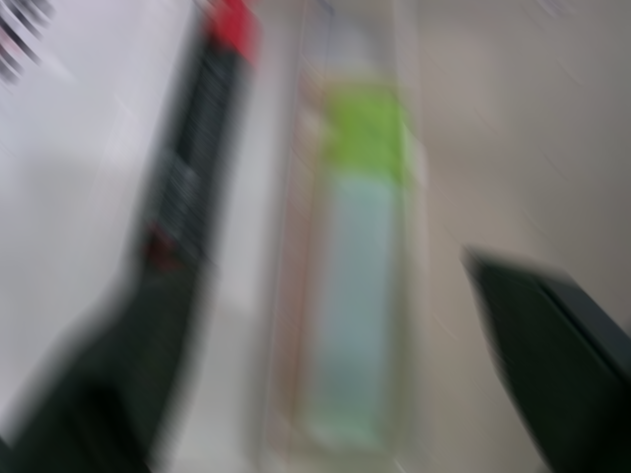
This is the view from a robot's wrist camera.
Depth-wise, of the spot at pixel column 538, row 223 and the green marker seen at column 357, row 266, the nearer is the green marker seen at column 357, row 266.
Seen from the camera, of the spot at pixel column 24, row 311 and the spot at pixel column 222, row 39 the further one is the spot at pixel column 222, row 39.
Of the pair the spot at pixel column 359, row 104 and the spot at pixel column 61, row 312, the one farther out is the spot at pixel column 359, row 104.
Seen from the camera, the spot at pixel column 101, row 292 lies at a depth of 4.3 inches.
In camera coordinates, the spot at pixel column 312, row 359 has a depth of 4.3 inches.
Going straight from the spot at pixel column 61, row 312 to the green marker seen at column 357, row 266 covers 3.2 inches.
